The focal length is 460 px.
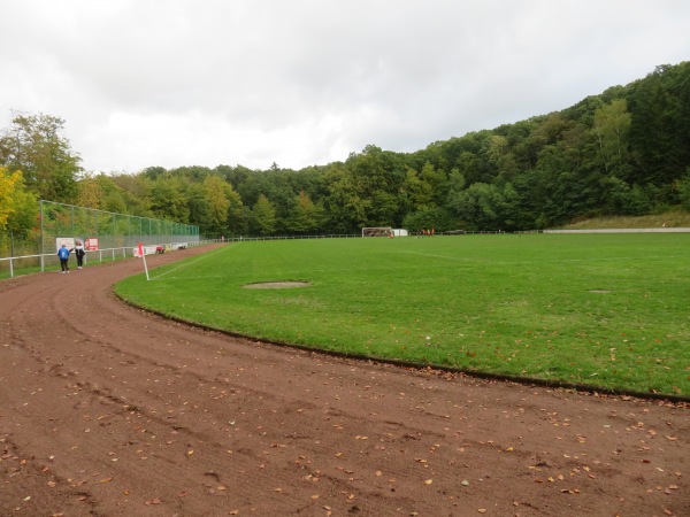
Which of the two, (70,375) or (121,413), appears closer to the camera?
(121,413)

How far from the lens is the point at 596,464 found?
420cm

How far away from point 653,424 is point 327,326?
19.6 feet

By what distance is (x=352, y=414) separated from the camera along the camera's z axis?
214 inches

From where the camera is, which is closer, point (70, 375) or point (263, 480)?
point (263, 480)

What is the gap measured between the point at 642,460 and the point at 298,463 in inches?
125

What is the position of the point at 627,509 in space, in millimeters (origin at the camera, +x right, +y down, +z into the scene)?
(2156, 1919, 3541)

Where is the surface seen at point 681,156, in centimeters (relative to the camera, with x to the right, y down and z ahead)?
(5391, -1631, 7431)

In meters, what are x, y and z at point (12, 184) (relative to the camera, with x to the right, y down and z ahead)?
(-18.10, -4.03, 25.20)

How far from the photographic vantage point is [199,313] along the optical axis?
38.3ft

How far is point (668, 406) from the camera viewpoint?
5.52 metres

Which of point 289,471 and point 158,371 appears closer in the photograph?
point 289,471

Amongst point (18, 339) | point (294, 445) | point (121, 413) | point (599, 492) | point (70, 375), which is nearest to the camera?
point (599, 492)

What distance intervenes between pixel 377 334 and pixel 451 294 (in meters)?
5.10

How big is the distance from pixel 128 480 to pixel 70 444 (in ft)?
3.83

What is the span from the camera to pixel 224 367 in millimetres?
7387

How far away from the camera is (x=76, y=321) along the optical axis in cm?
1134

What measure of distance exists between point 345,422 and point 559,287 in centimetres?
1109

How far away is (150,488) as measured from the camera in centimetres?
395

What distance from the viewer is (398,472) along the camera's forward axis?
4.12 m

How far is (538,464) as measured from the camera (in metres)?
4.22

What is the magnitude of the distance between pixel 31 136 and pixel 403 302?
46.5m

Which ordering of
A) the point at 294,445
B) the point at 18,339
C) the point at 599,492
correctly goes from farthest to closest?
the point at 18,339 → the point at 294,445 → the point at 599,492
